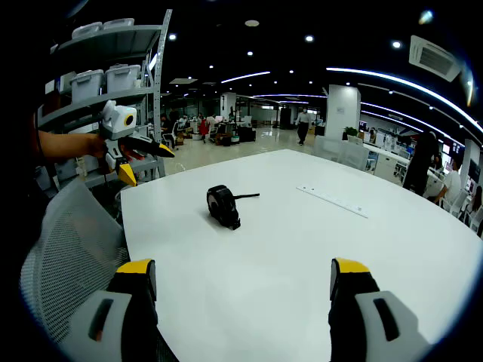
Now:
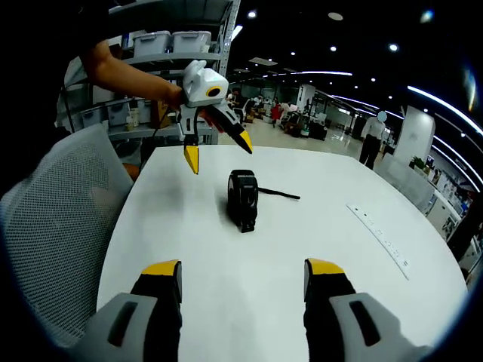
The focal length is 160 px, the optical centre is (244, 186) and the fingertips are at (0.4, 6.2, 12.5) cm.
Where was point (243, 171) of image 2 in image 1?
[218, 187]
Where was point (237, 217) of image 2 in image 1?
[225, 221]
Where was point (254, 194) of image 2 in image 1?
[232, 200]
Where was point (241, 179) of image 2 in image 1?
[220, 192]
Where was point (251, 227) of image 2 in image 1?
[238, 223]
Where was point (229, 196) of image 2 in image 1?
[212, 209]
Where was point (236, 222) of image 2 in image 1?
[226, 224]
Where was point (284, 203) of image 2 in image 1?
[249, 202]
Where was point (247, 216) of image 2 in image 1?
[232, 217]
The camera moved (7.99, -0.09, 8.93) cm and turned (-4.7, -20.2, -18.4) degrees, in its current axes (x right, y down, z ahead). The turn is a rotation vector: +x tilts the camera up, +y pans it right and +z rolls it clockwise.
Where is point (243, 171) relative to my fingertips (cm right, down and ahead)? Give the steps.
Match in image 1: (218, 187)
Lens distortion: small
Corrected for the turn = (218, 187) rotated by (4.7, 20.2, 18.4) degrees = (277, 175)
Disparity in x = 277 − 243 = 34 px
Pixels from centre = 277 − 244 = 33 px
Depth = (focal length × move right − pixels from centre × move ahead) / disparity = (160 × 7.99 − 33 × 8.93) / 34 = (1278.4 − 294.69) / 34 = 983.71 / 34 = 28.9 cm
Right of the camera = (x − centre x) × depth / focal length = (243 − 244) × 28.9 / 160 = -0.2 cm
Down from the camera = (y − centre y) × depth / focal length = (171 − 186) × 28.9 / 160 = -2.7 cm
Offset = (right, down, depth) − fingertips = (-0.2, -2.7, 28.9) − (0.4, 6.2, 12.5) = (-0.6, -8.9, 16.4) cm
Between the fingers? no
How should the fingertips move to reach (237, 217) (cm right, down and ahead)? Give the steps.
Match in image 1: (225, 221)
Lens distortion: small
Corrected for the turn = (225, 221) rotated by (4.7, 20.2, 18.4) degrees = (273, 209)
Disparity in x = 273 − 237 = 36 px
Pixels from centre = 273 − 244 = 29 px
Depth = (focal length × move right − pixels from centre × move ahead) / disparity = (160 × 7.99 − 29 × 8.93) / 36 = (1278.4 − 258.97) / 36 = 1019.43 / 36 = 28.3 cm
Right of the camera ≈ -1.3 cm
Down from the camera ≈ 5.7 cm
Offset = (right, down, depth) − fingertips = (-1.3, 5.7, 28.3) − (0.4, 6.2, 12.5) = (-1.7, -0.5, 15.8) cm
Between the fingers? no
